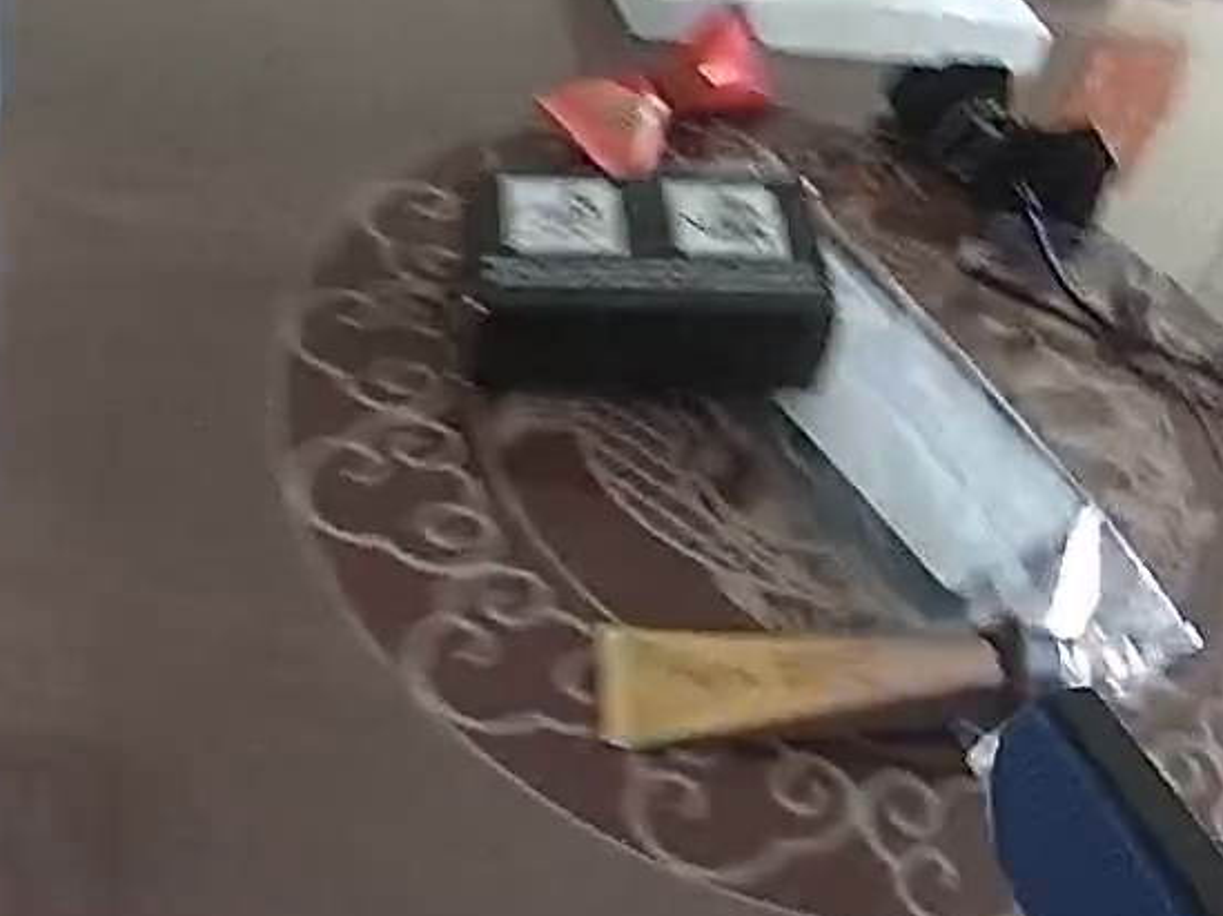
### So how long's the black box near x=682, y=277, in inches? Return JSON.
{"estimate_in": 3.8}

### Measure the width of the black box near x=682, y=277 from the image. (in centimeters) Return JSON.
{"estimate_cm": 5.9}

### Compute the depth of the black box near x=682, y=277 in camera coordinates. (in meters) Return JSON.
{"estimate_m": 0.356}

